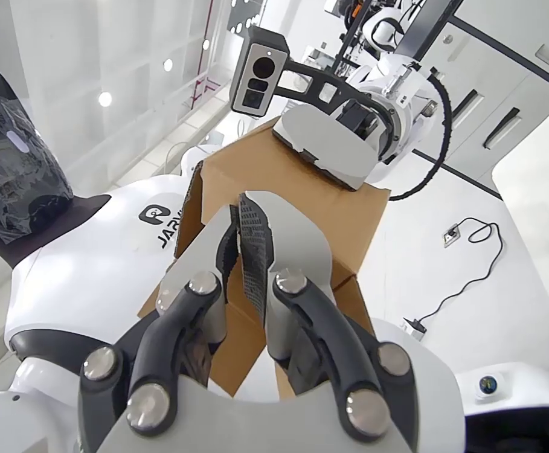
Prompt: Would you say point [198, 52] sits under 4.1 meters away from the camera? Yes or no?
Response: No.

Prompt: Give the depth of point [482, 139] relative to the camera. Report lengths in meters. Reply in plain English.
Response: The distance between the lens and point [482, 139] is 0.94 meters.

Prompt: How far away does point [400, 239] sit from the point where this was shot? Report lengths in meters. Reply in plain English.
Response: The distance between the camera and point [400, 239] comes out to 2.39 meters.

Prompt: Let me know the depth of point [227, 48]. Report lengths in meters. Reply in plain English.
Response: Measured from the camera, point [227, 48] is 6.53 meters away.

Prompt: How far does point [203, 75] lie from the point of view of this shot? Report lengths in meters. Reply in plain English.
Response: Along the camera's viewing axis, point [203, 75] is 6.58 meters out.

